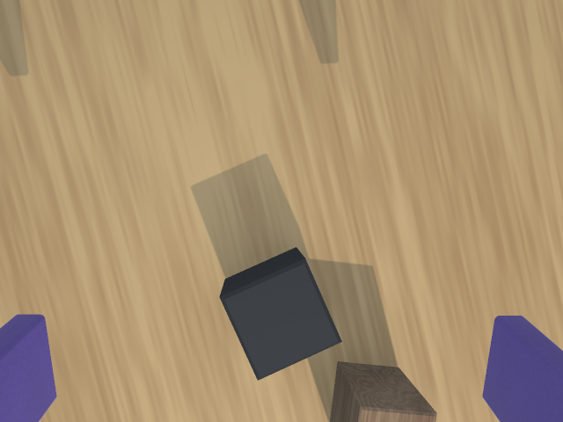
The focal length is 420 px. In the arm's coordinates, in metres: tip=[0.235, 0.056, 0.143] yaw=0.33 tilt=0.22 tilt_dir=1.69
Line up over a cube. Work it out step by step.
Cube: at (278, 313)
Going straight down, the gripper lands at: (265, 305)
Offset right in the picture ≈ 0.005 m
Offset up in the picture ≈ -0.003 m
Picture right, in the arm's axes = (cos(yaw), sin(yaw)) = (cos(0.33), sin(0.33)) = (0.946, 0.324)
Picture up, in the arm's axes = (-sin(yaw), cos(yaw)) = (-0.324, 0.946)
Move = offset right × picture right + offset up × picture up = 0.005 × (0.946, 0.324) + (-0.003) × (-0.324, 0.946) = (0.006, -0.001) m
Target = tip + move = (0.235, 0.056) + (0.006, -0.001) = (0.241, 0.055) m
Distance to move = √(0.006² + (-0.001)²) = 0.006 m
Lined up before moving (within 0.02 m)? 0.006 < 0.02, so yes
